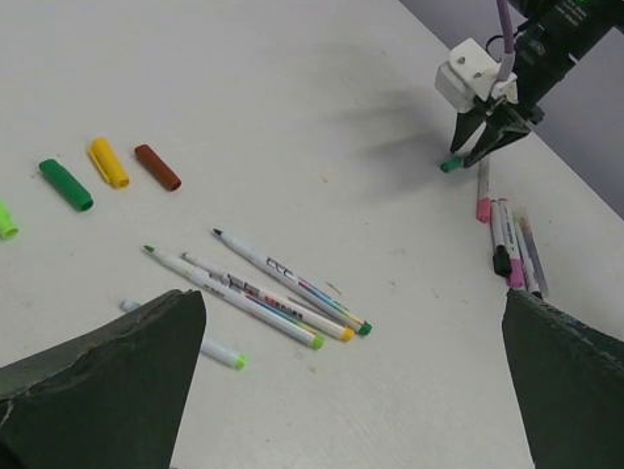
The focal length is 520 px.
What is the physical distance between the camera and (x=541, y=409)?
0.114m

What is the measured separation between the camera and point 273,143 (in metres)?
0.474

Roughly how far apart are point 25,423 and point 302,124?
1.506ft

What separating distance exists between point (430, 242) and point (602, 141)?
1.313 feet

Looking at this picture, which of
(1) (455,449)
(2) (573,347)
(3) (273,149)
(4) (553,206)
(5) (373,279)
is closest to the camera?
(2) (573,347)

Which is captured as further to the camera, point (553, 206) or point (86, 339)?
point (553, 206)

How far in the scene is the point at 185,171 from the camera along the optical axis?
41.1 centimetres

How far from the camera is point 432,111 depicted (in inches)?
25.19

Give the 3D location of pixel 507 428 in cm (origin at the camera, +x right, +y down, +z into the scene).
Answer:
(14.7, 14.6, 37.3)

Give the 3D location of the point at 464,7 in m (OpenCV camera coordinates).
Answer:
(0.239, -0.357, 0.793)

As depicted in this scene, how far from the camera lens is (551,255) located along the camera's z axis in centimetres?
54.0

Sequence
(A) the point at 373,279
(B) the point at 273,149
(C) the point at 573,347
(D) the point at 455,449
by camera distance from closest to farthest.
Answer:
(C) the point at 573,347 < (D) the point at 455,449 < (A) the point at 373,279 < (B) the point at 273,149

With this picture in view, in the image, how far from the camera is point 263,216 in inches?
16.26

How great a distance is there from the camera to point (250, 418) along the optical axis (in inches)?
12.05

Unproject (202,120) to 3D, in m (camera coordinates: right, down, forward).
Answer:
(-0.094, -0.099, 0.457)

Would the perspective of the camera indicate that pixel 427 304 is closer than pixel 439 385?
No

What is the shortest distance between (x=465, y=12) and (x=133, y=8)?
51.4cm

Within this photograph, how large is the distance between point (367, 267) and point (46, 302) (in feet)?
0.756

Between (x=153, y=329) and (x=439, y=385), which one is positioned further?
(x=439, y=385)

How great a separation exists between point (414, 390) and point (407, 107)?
37.3cm

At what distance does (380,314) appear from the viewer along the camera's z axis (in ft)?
1.298

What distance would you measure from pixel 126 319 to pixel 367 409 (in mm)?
253

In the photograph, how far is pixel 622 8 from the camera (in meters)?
0.420
